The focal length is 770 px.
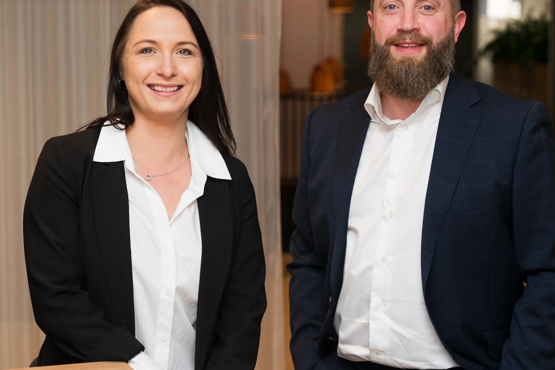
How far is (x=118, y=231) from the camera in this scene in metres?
1.88

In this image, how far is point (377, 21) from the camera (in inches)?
75.0

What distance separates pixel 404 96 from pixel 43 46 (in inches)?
63.1

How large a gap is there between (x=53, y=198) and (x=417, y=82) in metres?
0.93

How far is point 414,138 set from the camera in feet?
6.21

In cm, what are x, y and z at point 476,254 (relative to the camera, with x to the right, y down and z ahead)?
(47, 16, 179)

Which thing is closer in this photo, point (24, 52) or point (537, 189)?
point (537, 189)

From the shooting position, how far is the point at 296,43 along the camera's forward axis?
30.9 feet

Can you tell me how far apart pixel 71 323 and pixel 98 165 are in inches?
15.2

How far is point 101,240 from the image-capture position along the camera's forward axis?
1.87m

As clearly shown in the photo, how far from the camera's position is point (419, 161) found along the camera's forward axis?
6.13 feet

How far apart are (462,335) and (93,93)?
1.75 m

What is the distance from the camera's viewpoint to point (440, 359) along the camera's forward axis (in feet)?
6.04

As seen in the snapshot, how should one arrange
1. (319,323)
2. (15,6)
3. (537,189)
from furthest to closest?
1. (15,6)
2. (319,323)
3. (537,189)

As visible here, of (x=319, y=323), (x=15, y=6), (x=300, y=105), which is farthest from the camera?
(x=300, y=105)

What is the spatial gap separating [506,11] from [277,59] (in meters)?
13.4

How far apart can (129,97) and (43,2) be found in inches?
43.1

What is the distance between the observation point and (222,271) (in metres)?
1.94

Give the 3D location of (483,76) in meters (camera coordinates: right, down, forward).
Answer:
(4.18, -2.20, 15.43)

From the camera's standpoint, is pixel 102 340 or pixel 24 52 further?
pixel 24 52

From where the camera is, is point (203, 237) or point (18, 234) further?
point (18, 234)

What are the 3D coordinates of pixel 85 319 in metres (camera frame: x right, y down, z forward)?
(-0.45, 0.31, 1.82)

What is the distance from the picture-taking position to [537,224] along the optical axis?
175 centimetres
